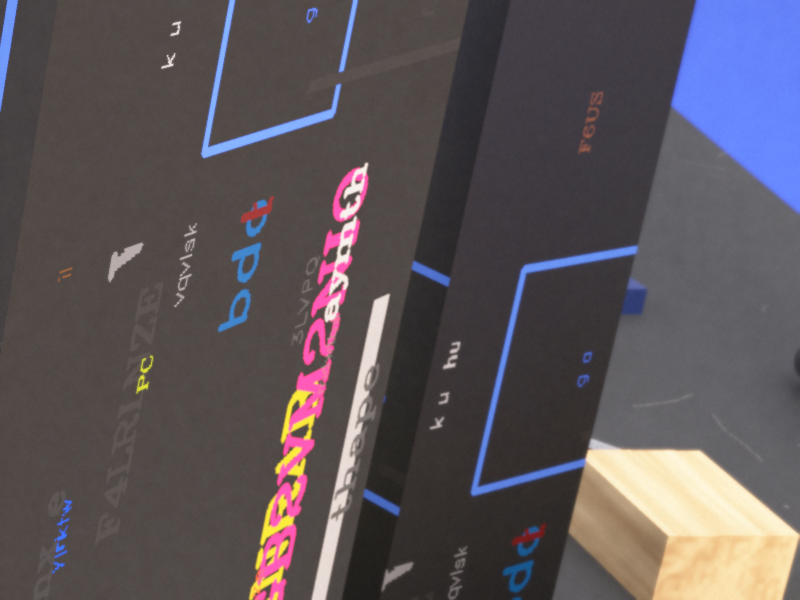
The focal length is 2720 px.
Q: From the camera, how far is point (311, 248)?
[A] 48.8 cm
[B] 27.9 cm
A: A
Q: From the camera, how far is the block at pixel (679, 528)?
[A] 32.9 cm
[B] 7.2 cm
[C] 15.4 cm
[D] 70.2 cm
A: D
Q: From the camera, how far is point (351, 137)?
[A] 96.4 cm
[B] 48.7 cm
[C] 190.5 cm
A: B
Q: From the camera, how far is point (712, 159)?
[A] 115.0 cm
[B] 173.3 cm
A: A
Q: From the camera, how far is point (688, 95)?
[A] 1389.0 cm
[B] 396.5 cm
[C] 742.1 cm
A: B
